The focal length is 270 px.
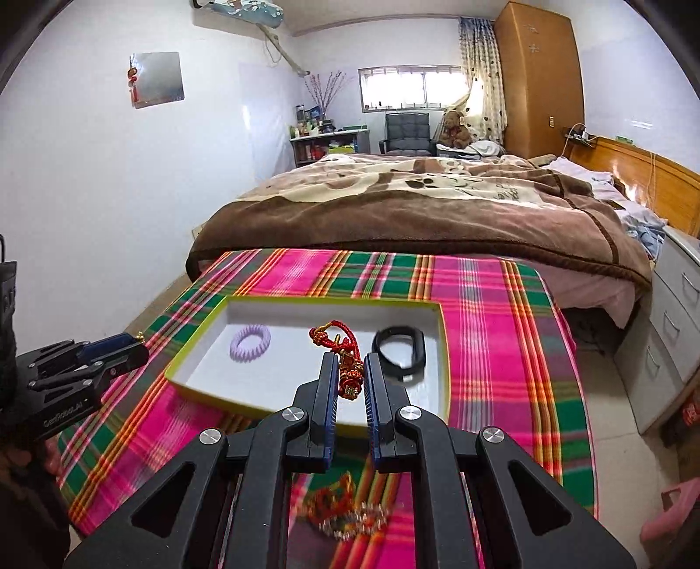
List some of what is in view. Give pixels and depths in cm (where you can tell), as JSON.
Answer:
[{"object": "purple hair tie", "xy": [250, 342]}, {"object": "red knot charm", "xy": [348, 366], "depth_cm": 13.3}]

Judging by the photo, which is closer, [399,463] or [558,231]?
[399,463]

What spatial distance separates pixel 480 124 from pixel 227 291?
2.830 m

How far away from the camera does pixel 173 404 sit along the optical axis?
0.237 metres

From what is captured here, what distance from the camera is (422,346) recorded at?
252 millimetres

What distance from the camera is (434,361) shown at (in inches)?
10.13

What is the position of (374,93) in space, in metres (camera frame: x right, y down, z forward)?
(0.288, -2.173, 2.313)

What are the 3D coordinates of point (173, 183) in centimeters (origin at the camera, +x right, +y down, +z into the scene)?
(-106.8, -67.4, 129.3)

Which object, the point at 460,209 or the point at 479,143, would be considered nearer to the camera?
the point at 460,209

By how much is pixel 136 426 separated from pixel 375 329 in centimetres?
31.0

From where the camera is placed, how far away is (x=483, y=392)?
0.219 meters

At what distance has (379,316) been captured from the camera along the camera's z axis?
305mm

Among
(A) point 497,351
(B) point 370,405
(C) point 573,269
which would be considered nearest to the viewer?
(B) point 370,405

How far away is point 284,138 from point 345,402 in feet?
9.001

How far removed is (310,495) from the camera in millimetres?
164

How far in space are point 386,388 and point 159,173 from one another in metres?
1.719

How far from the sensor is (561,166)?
3.889ft

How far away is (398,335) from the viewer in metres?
0.294
